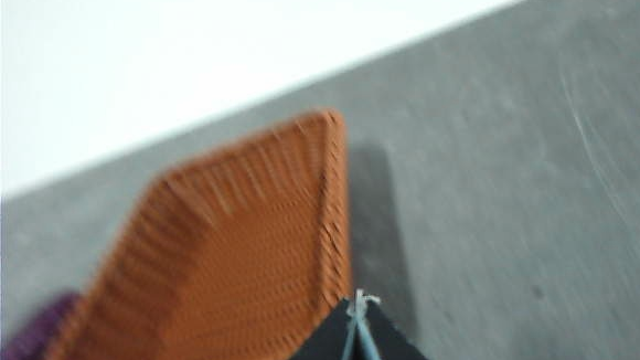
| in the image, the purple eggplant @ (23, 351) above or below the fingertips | below |
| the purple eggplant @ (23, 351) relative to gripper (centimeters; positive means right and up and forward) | (-26.7, -17.3, 21.4) |
